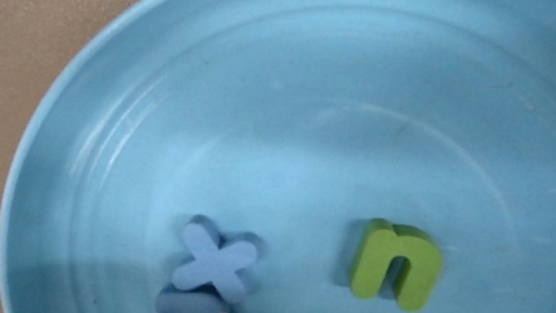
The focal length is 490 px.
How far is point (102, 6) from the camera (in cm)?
14.6
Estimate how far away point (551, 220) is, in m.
0.139
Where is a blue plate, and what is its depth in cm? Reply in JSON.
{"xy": [304, 91], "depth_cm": 14.0}
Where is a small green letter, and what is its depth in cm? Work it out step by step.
Position in the image: (387, 241)
Endpoints: (357, 252), (436, 278)
Apparent span = sqrt((436 - 357)^2 + (278 - 252)^2) = 83 px
Physical span ≈ 2.4 cm
Distance = focal length * physical span / apparent span = 490 * 2.4 / 83 = 14.2 cm
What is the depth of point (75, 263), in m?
0.162
